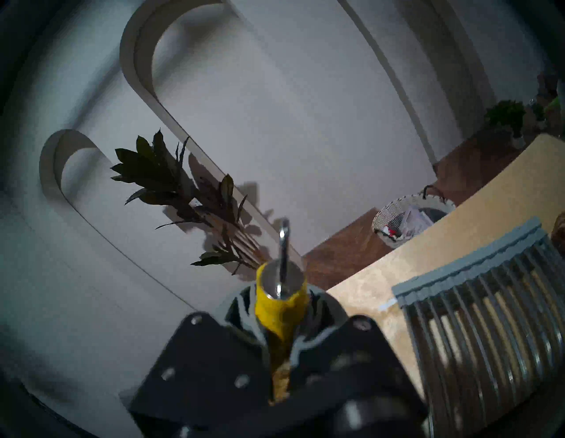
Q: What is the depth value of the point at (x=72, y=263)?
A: 6 ft
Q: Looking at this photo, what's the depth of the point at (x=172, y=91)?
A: 4 ft
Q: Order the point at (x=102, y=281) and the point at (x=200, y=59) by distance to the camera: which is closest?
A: the point at (x=200, y=59)
